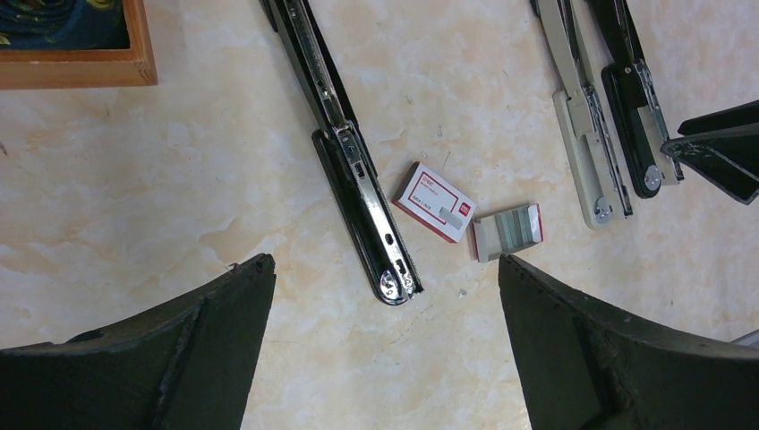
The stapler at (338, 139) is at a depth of 0.27 m.
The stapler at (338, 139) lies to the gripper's left.
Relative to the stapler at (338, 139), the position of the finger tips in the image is lower.
